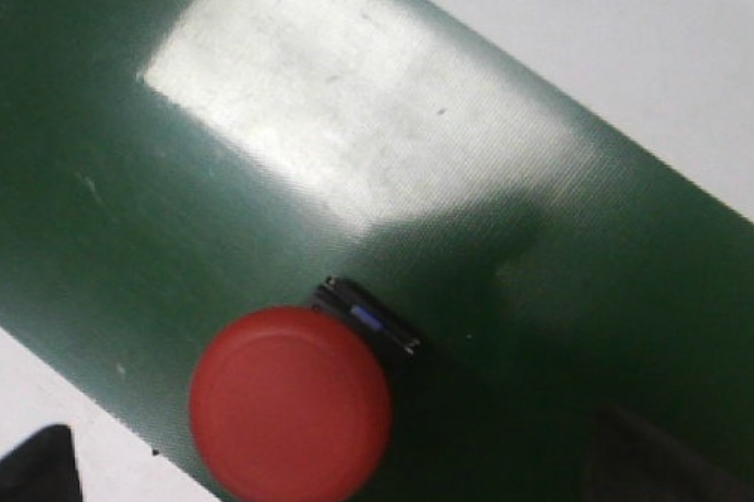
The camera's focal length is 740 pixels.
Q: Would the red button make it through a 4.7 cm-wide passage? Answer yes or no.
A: Yes.
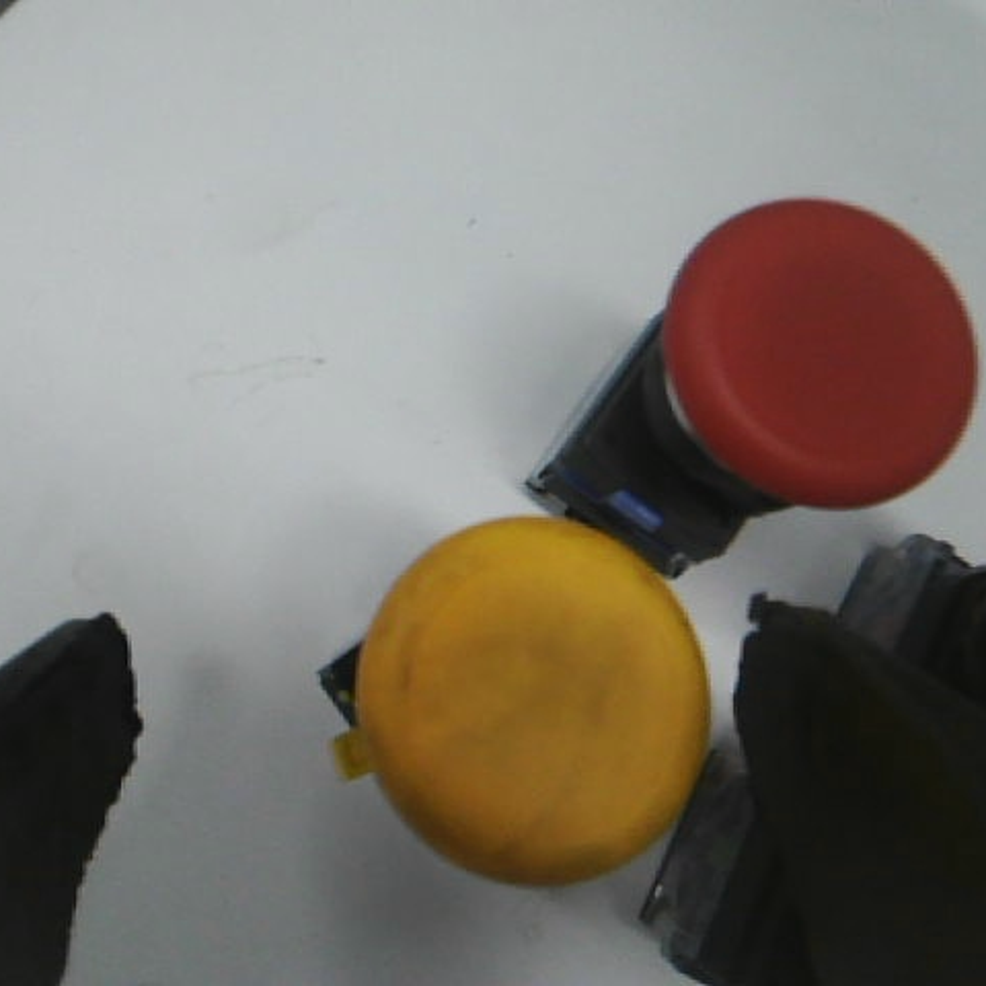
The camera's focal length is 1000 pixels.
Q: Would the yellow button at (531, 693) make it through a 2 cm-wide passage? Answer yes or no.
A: No.
